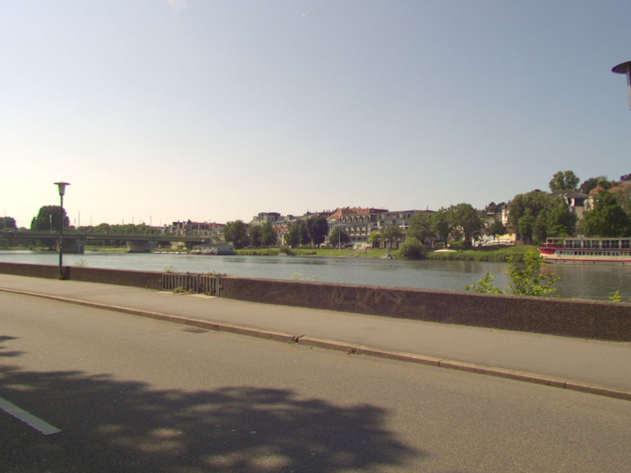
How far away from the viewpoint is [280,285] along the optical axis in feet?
42.8

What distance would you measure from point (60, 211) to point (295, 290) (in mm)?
13668

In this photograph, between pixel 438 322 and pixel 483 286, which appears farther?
pixel 483 286

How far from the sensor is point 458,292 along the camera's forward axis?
991 centimetres

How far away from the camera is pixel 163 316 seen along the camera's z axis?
1133cm

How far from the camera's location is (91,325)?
1048cm

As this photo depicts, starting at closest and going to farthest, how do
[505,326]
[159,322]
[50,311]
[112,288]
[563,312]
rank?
1. [563,312]
2. [505,326]
3. [159,322]
4. [50,311]
5. [112,288]

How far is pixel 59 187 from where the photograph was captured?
2162 cm

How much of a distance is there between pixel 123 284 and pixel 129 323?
8.08 m

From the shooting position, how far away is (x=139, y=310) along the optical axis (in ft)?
39.5

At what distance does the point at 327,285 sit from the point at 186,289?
565 centimetres

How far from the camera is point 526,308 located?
904cm

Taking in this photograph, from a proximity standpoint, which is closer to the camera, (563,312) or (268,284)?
(563,312)

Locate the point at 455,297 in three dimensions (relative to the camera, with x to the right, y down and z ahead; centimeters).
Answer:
(265, 112, 990)

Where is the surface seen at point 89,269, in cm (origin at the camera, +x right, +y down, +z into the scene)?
(-881, 127, 2029)

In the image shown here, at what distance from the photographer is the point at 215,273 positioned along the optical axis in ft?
53.9

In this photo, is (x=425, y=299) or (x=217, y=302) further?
(x=217, y=302)

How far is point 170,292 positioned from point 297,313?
6.56 m

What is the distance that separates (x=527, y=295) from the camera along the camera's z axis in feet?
30.5

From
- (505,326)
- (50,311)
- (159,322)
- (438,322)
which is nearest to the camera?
(505,326)

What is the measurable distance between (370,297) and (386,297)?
367mm

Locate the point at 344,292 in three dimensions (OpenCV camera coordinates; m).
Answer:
(0.65, 1.23, 11.69)

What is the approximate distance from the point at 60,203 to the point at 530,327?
19.3m
